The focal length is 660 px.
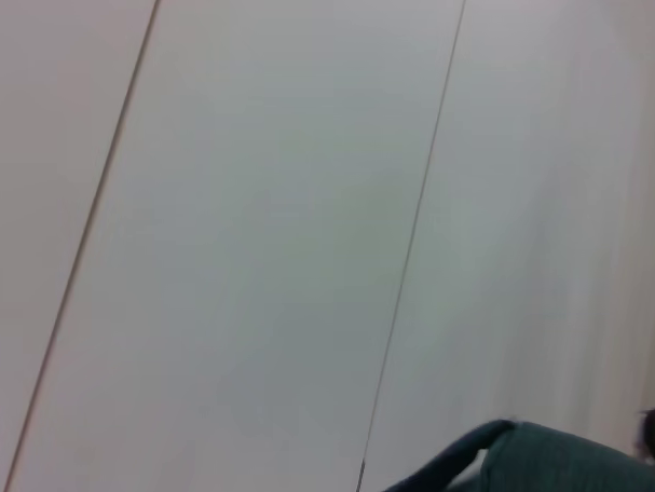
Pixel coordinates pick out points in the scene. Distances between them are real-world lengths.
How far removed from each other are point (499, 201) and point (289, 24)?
1.335 ft

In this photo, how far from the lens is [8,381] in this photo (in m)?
0.396

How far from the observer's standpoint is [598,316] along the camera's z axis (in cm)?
115.5

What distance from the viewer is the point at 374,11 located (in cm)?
62.6

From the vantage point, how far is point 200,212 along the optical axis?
492 millimetres

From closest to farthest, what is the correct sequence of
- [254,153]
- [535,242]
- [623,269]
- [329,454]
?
1. [254,153]
2. [329,454]
3. [535,242]
4. [623,269]

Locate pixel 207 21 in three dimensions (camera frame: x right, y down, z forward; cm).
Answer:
(-8.7, -16.4, 48.5)

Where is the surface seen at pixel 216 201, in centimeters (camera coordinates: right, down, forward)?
(-8.5, -3.4, 50.2)

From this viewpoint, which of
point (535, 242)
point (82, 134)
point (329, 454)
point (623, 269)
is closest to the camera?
point (82, 134)

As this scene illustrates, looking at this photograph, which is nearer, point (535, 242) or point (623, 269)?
point (535, 242)

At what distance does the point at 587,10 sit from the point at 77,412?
922 millimetres

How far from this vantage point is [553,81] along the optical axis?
93.1 centimetres

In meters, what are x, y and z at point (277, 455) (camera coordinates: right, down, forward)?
(-0.044, 0.185, 0.579)

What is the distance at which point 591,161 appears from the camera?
1064 mm

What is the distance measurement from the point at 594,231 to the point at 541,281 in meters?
0.206

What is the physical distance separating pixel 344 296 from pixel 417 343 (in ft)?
0.477

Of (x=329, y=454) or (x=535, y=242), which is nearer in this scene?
(x=329, y=454)

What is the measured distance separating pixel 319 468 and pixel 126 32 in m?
0.418

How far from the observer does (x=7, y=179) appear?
386 millimetres

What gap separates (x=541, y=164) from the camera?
3.030ft

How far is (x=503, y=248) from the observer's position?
0.861 m

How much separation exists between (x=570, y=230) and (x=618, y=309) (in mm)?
305

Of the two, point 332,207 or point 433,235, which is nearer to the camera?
point 332,207
